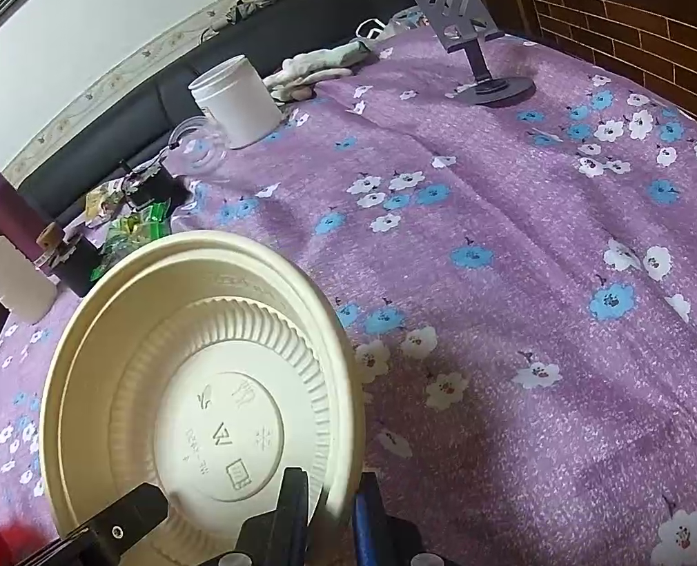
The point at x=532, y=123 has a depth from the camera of 32.0cm.
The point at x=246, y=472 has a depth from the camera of 15.2cm.
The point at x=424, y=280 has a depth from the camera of 24.1cm.
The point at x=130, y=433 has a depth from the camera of 17.0cm.
